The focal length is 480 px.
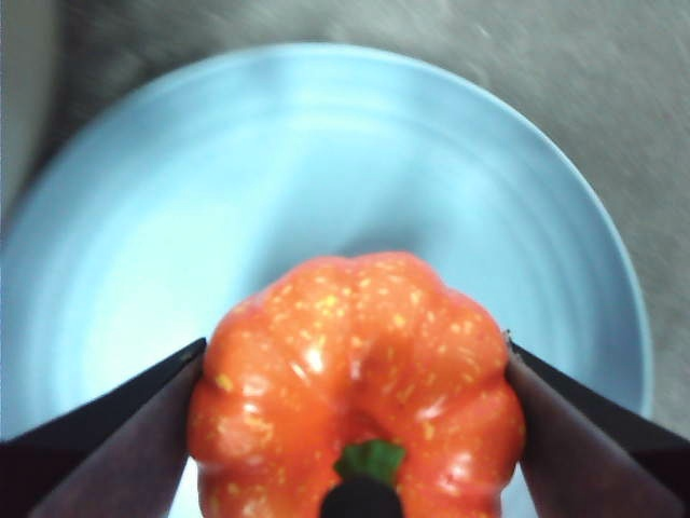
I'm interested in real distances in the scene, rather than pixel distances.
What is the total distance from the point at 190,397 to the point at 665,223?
0.178m

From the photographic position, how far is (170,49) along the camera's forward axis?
0.587ft

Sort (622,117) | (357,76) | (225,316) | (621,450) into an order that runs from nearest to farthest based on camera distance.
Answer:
1. (621,450)
2. (225,316)
3. (357,76)
4. (622,117)

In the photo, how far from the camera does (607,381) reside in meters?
0.160

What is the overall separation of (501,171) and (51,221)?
0.147m

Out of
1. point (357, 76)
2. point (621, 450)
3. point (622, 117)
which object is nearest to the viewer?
point (621, 450)

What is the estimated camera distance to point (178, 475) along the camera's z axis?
0.113 metres

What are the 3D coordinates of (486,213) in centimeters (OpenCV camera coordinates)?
(4.7, -1.6, 17.3)

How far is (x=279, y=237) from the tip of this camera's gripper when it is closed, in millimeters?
59

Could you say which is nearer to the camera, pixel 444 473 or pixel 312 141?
pixel 444 473

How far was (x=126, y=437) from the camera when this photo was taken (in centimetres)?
9.3

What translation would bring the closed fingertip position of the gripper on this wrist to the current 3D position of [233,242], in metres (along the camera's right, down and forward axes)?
(-0.043, -0.031, 0.040)

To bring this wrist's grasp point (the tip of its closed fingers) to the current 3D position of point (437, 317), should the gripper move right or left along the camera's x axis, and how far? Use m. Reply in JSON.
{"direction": "right", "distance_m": 0.019}

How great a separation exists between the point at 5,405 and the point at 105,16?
5.41 inches

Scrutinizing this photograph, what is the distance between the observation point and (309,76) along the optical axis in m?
0.160

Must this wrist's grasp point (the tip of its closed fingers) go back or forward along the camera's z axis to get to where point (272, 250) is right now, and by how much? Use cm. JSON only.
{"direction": "forward", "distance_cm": 4.1}

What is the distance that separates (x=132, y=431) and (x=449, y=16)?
17.4cm

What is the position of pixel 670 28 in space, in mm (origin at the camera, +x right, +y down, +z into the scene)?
(124, -90, 190)

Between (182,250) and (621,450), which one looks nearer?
(621,450)

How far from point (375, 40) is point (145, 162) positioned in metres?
0.095

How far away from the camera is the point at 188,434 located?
0.108 m

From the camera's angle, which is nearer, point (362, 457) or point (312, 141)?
point (362, 457)

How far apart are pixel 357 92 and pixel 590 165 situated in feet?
0.306

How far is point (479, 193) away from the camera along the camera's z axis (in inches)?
6.79

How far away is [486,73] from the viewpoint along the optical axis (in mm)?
185

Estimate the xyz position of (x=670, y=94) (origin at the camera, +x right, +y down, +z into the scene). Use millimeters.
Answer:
(122, -63, 188)

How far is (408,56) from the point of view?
184 millimetres
